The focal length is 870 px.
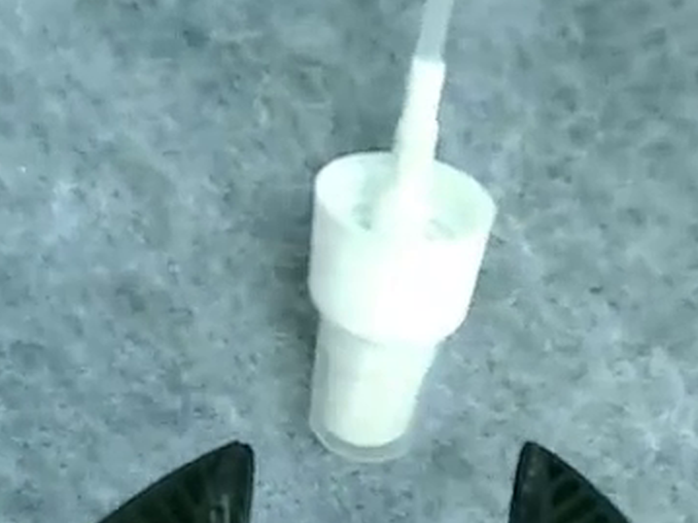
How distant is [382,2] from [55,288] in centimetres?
6.7

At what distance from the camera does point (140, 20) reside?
0.399ft

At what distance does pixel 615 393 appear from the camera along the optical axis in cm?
13.5

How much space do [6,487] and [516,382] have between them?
9.2cm

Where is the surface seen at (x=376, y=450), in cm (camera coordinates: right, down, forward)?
(0.4, 3.1, 14.1)

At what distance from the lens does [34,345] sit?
5.61 inches

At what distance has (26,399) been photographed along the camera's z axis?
0.147m

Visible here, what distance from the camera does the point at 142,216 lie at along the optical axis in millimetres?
132

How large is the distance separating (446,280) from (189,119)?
0.044m

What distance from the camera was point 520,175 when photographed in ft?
0.409

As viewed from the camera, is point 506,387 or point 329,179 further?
point 506,387

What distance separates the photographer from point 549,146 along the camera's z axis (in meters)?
0.123

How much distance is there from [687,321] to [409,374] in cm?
4.2

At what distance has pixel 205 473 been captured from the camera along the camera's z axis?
0.116 meters

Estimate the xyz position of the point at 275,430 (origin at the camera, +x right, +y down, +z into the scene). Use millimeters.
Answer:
(-12, 28, 144)

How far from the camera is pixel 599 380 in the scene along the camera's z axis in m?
0.135

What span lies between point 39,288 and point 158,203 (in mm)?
25

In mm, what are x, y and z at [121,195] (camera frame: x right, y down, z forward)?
(-34, -10, 131)

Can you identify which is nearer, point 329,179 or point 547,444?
point 329,179

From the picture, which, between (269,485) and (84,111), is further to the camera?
(269,485)
